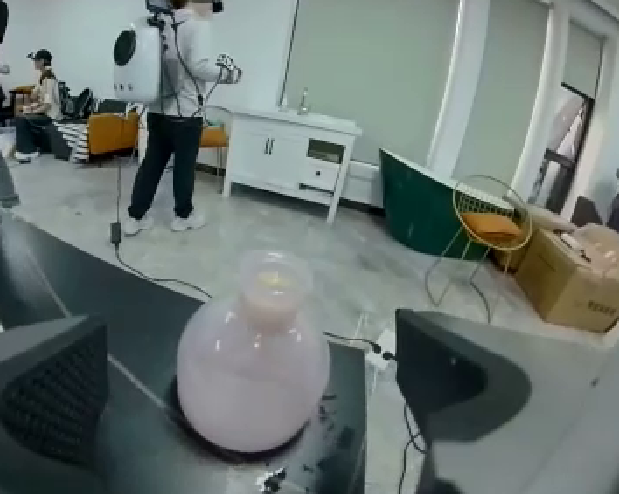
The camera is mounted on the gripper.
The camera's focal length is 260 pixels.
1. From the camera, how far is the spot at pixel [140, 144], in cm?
223.0 centimetres.
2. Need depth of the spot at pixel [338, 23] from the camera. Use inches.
75.5 inches.
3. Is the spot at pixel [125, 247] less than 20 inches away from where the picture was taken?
No.
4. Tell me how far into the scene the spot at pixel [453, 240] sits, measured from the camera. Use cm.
203.0 centimetres.
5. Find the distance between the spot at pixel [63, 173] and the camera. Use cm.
169.6 centimetres.
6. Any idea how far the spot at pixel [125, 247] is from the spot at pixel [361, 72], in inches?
95.3 inches.
